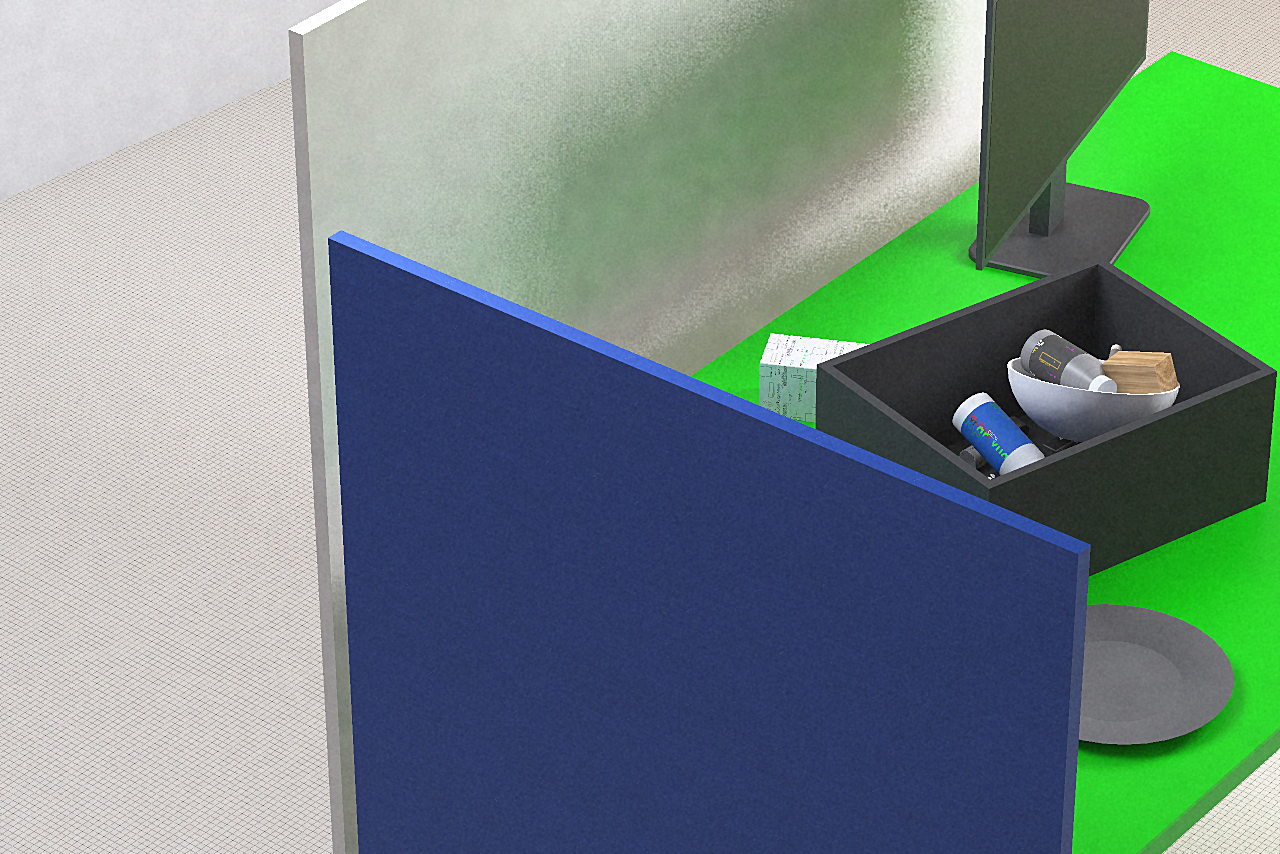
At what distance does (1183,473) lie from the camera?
477.5cm

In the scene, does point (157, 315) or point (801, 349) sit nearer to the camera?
point (801, 349)

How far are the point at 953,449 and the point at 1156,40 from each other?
2962 millimetres

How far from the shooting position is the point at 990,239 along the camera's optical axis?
5.102 meters

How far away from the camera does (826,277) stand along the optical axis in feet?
18.178

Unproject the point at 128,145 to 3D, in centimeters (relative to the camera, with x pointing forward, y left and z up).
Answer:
(748.4, 86.8, 47.8)

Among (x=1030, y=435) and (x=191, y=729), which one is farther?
(x=191, y=729)

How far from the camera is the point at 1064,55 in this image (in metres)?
5.206

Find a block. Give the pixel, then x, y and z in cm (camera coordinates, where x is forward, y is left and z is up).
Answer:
[1141, 372], at (480.0, -54.6, 5.9)

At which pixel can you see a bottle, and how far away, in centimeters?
(994, 434), 476.9 centimeters

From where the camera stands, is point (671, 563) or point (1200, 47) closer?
point (671, 563)

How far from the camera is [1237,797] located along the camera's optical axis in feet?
19.538

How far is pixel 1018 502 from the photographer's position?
15.211 ft

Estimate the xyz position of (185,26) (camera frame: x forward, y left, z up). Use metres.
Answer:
(7.466, 0.769, 0.678)

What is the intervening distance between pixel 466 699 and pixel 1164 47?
342.2cm

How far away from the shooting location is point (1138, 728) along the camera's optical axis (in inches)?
177.69

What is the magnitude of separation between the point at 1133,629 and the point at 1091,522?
0.435 feet

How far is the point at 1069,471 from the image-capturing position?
4.662 m

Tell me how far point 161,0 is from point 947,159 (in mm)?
2133
